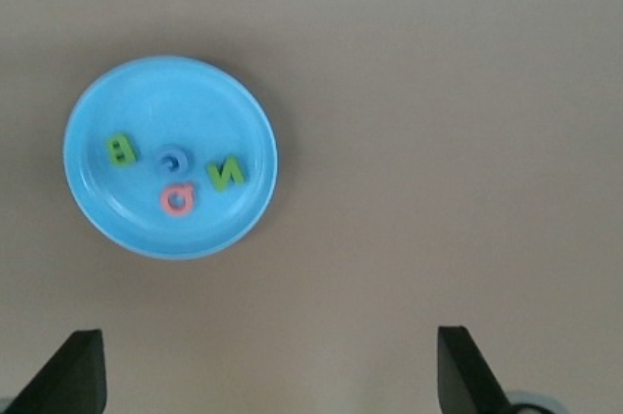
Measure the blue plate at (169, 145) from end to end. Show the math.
Real span ≈ 19.7 cm
Edge pixels: (64, 158), (276, 158)
Apparent span = 276 - 64 = 212 px
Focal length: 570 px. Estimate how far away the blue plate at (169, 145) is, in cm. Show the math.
Depth = focal length * real span / apparent span = 570 * 19.7 / 212 = 53.0 cm
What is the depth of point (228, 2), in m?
0.518
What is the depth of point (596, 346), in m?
0.629
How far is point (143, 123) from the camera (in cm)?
53.9
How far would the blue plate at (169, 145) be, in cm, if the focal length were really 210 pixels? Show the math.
Depth = focal length * real span / apparent span = 210 * 19.7 / 212 = 19.5 cm
